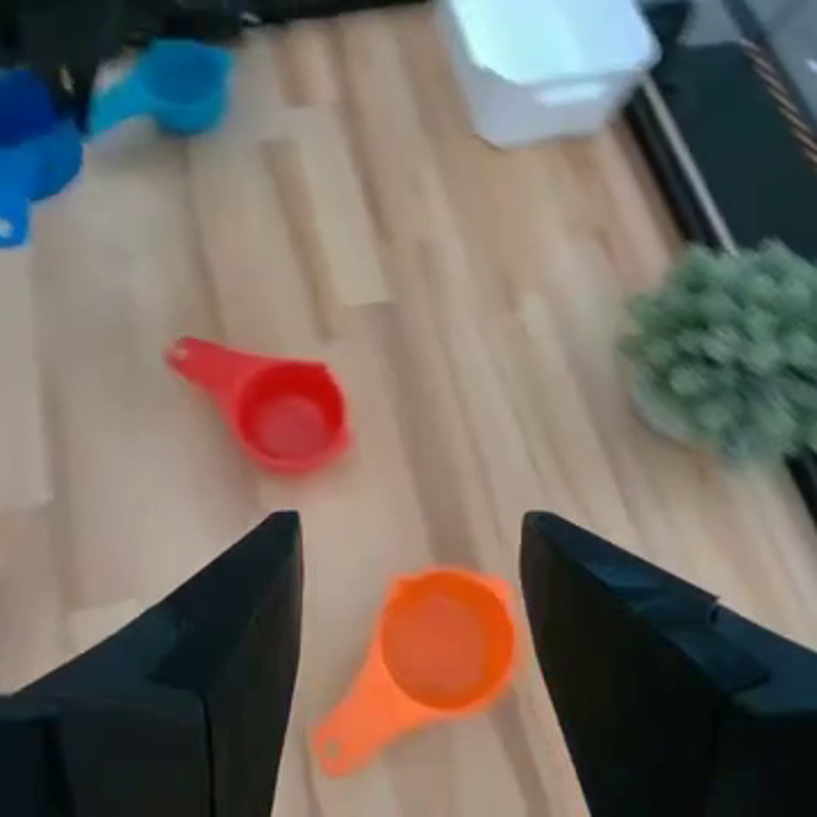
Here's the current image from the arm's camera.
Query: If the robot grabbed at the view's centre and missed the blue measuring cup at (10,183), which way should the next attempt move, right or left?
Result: left
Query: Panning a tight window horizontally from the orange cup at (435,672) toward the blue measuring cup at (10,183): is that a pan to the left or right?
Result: left
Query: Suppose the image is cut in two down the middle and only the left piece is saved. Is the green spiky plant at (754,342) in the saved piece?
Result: no
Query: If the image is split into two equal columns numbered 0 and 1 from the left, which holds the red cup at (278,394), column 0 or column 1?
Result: column 0
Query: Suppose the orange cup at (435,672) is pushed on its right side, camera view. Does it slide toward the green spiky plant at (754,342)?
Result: no
